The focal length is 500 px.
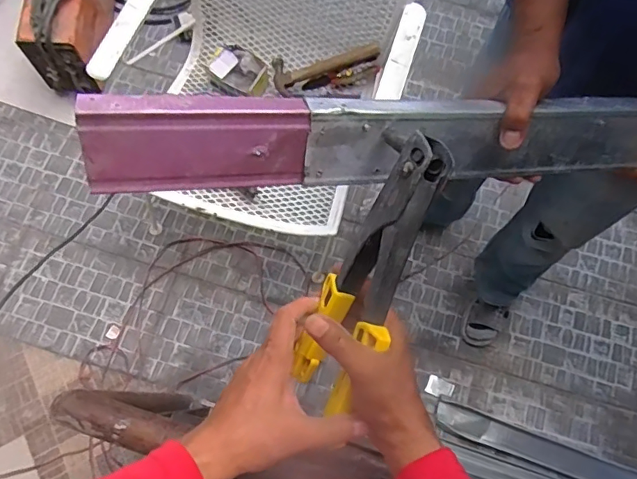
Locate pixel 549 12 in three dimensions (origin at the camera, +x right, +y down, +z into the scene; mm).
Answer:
(221, -217, 479)

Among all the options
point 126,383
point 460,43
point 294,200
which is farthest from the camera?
point 460,43

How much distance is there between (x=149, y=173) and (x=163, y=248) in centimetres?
114.6

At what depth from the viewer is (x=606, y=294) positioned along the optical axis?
5.013ft

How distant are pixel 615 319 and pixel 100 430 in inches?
57.85

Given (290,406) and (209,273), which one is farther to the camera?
(209,273)

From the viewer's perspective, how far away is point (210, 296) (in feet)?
4.850

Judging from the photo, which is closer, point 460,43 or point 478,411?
point 478,411

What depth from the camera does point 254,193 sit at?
1.181m

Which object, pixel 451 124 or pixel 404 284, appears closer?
pixel 451 124

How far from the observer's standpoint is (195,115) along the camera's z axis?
399mm

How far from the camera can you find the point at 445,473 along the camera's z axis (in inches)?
13.51

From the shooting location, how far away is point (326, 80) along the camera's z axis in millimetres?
1258

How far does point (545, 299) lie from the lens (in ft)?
4.970

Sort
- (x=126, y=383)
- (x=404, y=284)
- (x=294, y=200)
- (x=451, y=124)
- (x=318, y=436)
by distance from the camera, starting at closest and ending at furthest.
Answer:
(x=318, y=436) → (x=451, y=124) → (x=294, y=200) → (x=126, y=383) → (x=404, y=284)

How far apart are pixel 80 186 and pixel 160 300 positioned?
1.505 ft

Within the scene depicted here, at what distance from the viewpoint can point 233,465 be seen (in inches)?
14.32

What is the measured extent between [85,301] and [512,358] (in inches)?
49.90

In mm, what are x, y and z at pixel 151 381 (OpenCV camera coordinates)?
(-469, 396, 1403)

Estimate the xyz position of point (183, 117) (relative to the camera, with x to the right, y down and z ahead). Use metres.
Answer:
(-0.106, -0.097, 0.396)

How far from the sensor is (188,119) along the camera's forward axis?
39.8 centimetres

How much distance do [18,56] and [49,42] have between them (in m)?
0.396

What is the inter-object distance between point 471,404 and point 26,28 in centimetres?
165.8
